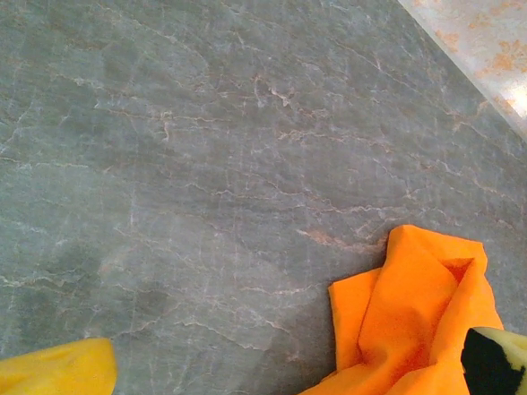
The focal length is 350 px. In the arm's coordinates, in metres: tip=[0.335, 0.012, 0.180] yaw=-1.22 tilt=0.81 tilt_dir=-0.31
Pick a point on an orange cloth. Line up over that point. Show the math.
Orange cloth: at (405, 313)
Where the gripper would land: (152, 303)
Offset right in the image ~ 0.184 m
Offset up in the image ~ -0.014 m
Image right, in the arm's axes = (cos(yaw), sin(yaw)) = (cos(-1.22), sin(-1.22)) = (0.344, -0.939)
Image up, in the arm's axes = (-sin(yaw), cos(yaw)) = (0.939, 0.344)
Move = offset right * image right + offset up * image up = 0.184 * (0.344, -0.939) + (-0.014) * (0.939, 0.344) = (0.050, -0.178) m
New position = tip + move = (0.335, 0.012) + (0.050, -0.178) = (0.385, -0.166) m
Length of the move = sqrt(0.050**2 + (-0.178)**2) = 0.185 m
Lined up already (within 0.02 m)? 0.185 >= 0.02, so no
